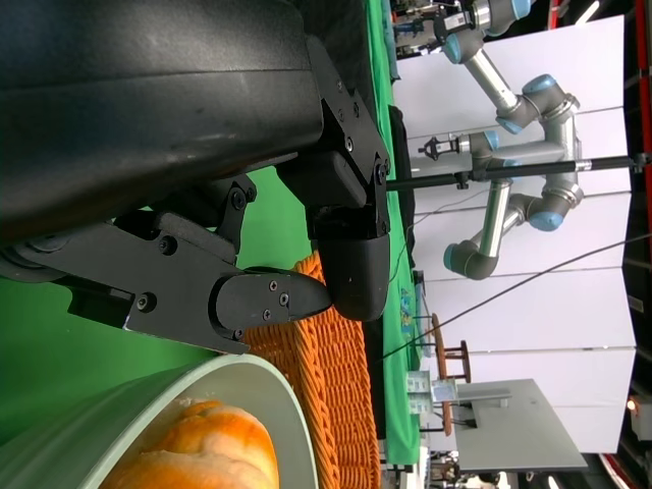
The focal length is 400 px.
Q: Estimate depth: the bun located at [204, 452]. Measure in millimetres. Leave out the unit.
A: 122
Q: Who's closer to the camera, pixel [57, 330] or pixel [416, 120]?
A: pixel [57, 330]
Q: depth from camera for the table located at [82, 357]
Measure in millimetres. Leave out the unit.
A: 192
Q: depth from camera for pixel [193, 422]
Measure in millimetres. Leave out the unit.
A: 133
